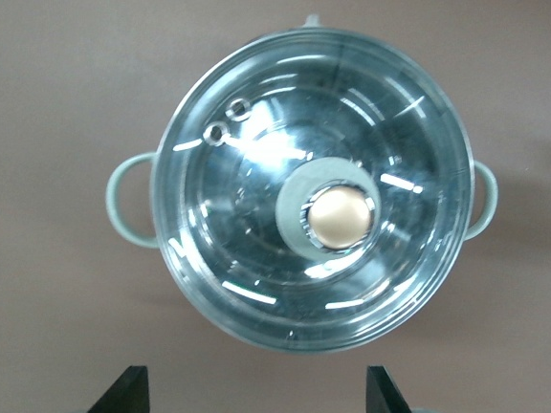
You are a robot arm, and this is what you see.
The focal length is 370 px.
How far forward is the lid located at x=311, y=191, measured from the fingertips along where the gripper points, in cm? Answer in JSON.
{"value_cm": 7.4}
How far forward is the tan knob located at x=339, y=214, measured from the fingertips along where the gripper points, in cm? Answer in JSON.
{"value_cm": 6.4}
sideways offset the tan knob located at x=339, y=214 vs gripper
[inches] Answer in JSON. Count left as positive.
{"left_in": -1.8}
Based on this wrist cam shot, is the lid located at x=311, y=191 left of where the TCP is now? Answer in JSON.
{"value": false}
